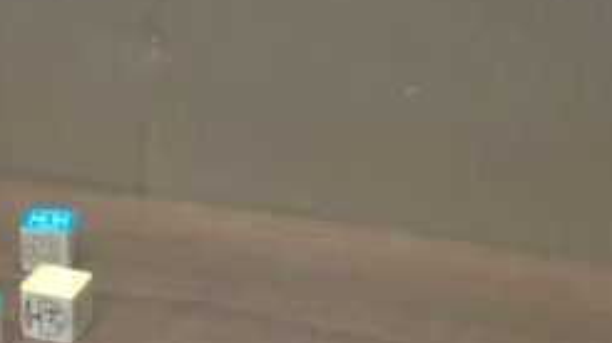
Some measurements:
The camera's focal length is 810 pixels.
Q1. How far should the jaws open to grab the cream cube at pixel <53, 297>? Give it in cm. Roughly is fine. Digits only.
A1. 4

